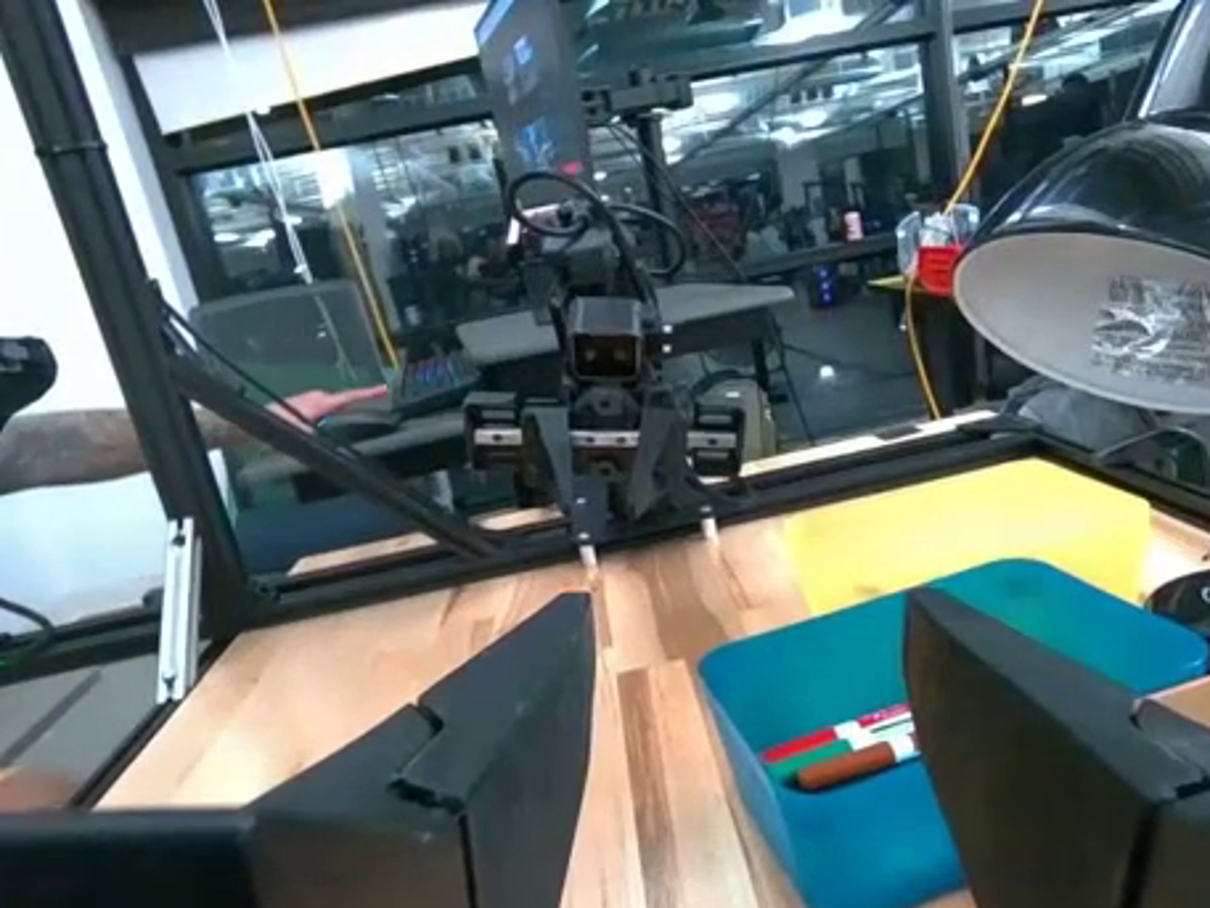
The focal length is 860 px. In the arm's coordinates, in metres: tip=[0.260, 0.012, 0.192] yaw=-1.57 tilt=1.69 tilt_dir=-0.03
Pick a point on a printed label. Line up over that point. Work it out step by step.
Printed label: at (1166, 318)
Spot straight below the gripper: below the image
Offset right in the image ≈ 0.171 m
Offset up in the image ≈ 0.214 m
Image right, in the arm's axes = (cos(yaw), sin(yaw)) = (cos(-1.57), sin(-1.57)) = (0.001, -1.000)
Image up, in the arm's axes = (-sin(yaw), cos(yaw)) = (1.000, 0.001)
Move = offset right × image right + offset up × image up = 0.171 × (0.001, -1.000) + 0.214 × (1.000, 0.001) = (0.214, -0.171) m
Goal = tip + move = (0.260, 0.012) + (0.214, -0.171) = (0.474, -0.159) m
Length of the move = √(0.214² + (-0.171)²) = 0.274 m
Lined up to begin with (within 0.02 m)? 0.274 ≥ 0.02, so no
